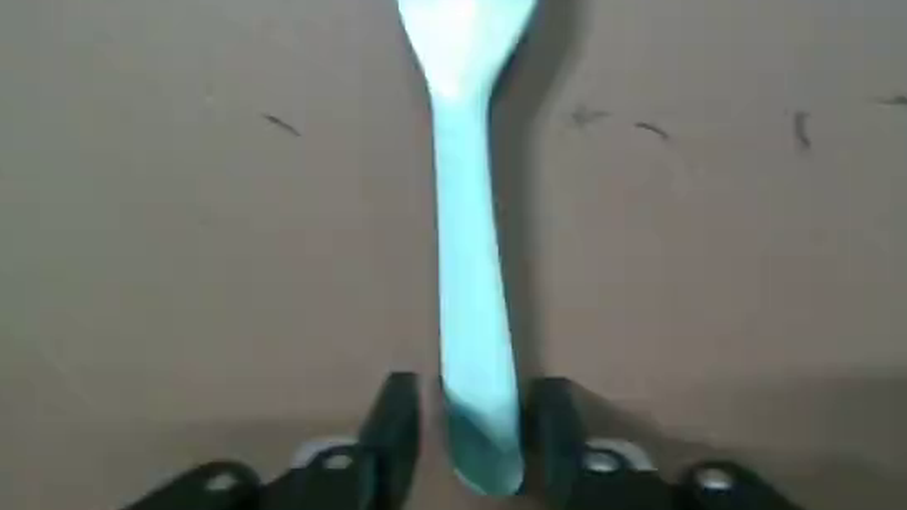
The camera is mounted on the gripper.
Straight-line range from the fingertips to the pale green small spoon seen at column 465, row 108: 75 mm.
